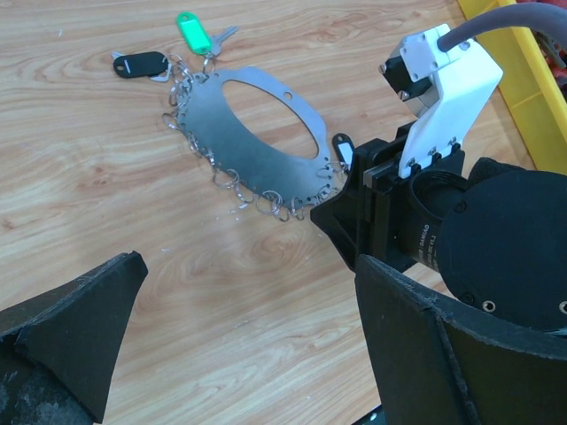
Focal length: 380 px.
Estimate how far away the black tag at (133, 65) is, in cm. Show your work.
True span: about 4.7 cm
Endpoints: (113, 67), (167, 62)
Span in the image = sqrt((167 - 113)^2 + (67 - 62)^2) = 54 px
Distance = focal length * true span / span in the image = 380 * 4.7 / 54 = 33.1 cm
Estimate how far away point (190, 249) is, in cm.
32.0
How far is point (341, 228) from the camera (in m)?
0.300
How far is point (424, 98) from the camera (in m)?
0.205
